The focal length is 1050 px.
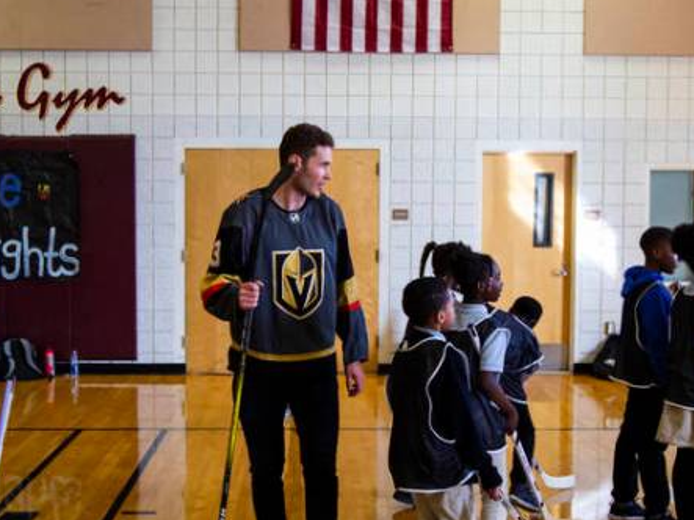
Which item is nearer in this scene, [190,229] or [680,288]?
[680,288]

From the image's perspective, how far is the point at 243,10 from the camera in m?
9.80

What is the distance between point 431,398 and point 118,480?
9.96ft

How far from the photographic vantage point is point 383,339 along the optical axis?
10.1m

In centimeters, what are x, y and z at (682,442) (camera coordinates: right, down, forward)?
(141, 77, 442)

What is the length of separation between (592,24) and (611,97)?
711 millimetres

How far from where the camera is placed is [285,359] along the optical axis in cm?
388

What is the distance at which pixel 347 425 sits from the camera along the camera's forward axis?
7.67 metres

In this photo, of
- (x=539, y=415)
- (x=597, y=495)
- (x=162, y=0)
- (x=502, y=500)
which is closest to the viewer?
(x=502, y=500)

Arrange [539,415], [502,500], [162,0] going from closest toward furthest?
[502,500] → [539,415] → [162,0]

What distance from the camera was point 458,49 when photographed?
32.5ft

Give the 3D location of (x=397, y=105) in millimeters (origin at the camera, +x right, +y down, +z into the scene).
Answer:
(473, -1458, 9955)

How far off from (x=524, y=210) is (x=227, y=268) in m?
6.74

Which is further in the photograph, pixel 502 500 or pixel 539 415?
pixel 539 415

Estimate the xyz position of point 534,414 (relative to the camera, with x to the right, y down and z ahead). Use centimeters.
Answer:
(146, 120, 817)

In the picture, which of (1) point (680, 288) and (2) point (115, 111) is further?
(2) point (115, 111)

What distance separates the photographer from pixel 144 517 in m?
5.27

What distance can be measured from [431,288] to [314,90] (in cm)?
652

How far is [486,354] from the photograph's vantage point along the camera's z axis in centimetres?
393

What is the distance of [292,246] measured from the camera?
391cm

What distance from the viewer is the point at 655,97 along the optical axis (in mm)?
9986

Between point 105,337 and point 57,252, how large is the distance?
921 mm

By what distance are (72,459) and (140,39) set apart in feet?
15.2
